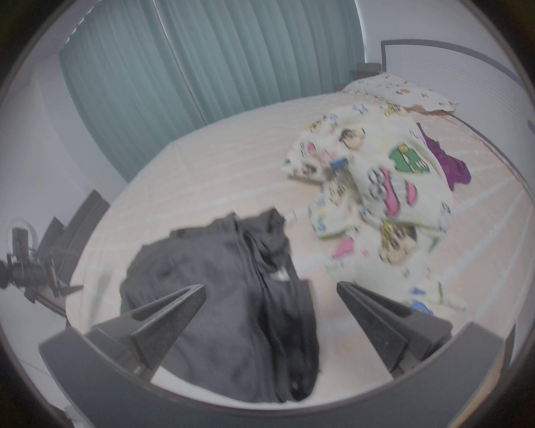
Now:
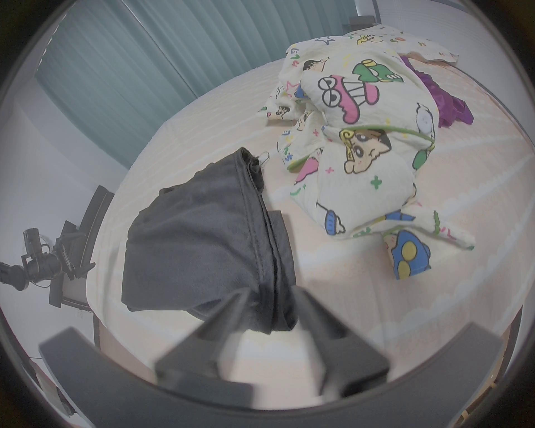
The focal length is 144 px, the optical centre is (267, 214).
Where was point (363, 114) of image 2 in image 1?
[402, 212]
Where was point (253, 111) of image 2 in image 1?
[273, 159]
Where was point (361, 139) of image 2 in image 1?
[398, 235]
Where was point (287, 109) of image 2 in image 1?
[314, 170]
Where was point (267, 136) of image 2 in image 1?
[291, 192]
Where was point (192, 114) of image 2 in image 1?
[203, 143]
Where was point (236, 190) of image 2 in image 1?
[263, 250]
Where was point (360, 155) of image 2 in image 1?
[396, 247]
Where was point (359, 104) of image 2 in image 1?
[400, 204]
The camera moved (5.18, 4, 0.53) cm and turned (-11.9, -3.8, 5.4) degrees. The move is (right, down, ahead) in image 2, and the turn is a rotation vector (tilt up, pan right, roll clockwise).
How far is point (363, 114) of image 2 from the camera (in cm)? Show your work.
Match in image 1: (402, 212)
Lens distortion: too large to triangulate
Estimated depth ≈ 7.8 cm
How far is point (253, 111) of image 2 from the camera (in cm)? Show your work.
Match in image 1: (273, 159)
Lens distortion: too large to triangulate
Estimated depth ≈ 30.6 cm
